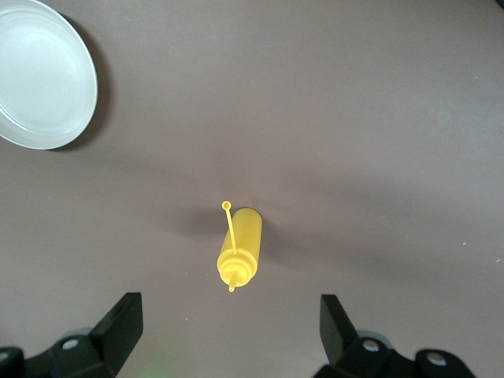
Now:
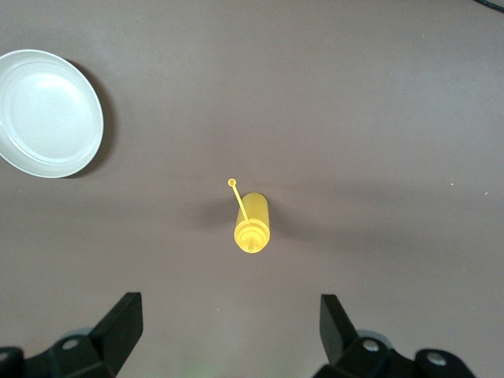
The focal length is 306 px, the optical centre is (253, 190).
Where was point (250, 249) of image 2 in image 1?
[231, 283]
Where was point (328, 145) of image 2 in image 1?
[342, 175]
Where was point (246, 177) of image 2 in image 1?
[243, 190]
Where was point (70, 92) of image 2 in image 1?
[65, 56]
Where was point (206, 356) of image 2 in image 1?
[165, 361]
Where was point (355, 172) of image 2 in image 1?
[364, 209]
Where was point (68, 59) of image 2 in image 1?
[66, 16]
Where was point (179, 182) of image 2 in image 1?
[171, 180]
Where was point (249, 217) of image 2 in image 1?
[237, 246]
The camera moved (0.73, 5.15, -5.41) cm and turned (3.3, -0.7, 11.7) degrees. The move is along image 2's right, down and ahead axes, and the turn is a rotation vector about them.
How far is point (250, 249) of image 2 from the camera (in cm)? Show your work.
Same point in image 1: (231, 283)
Lens distortion: small
With the camera's turn undone = (231, 283) rotated by (-3.3, 0.7, -11.7) degrees = (256, 305)
Shift in y = 305 - 249 = 56 px
Pixels from centre = 305 - 190 = 115 px
Depth = (focal length * move down - pixels from centre * move ahead) / shift = (306 * 5.15 - 115 * (-5.41)) / 56 = (1575.9 - (-622.15)) / 56 = 2198.05 / 56 = 39.3 cm
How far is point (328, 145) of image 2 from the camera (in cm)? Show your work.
Same point in image 1: (342, 175)
Lens distortion: small
With the camera's turn undone = (342, 175) rotated by (-3.3, 0.7, -11.7) degrees = (343, 174)
Shift in y = 174 - 145 = 29 px
Pixels from centre = 174 - 190 = -16 px
Depth = (focal length * move down - pixels from centre * move ahead) / shift = (306 * 5.15 - (-16) * (-5.41)) / 29 = (1575.9 - 86.56) / 29 = 1489.34 / 29 = 51.4 cm
